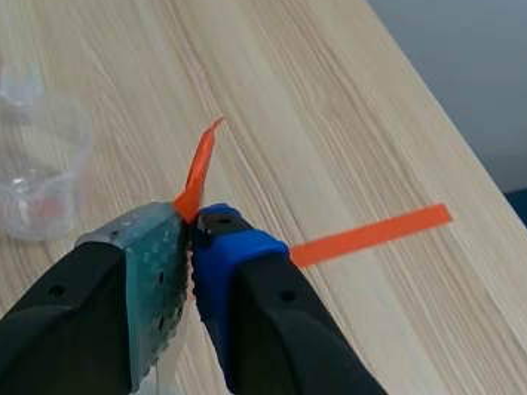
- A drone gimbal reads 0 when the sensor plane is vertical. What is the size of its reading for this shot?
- 56 deg
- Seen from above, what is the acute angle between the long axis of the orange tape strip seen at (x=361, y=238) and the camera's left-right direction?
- 22 deg
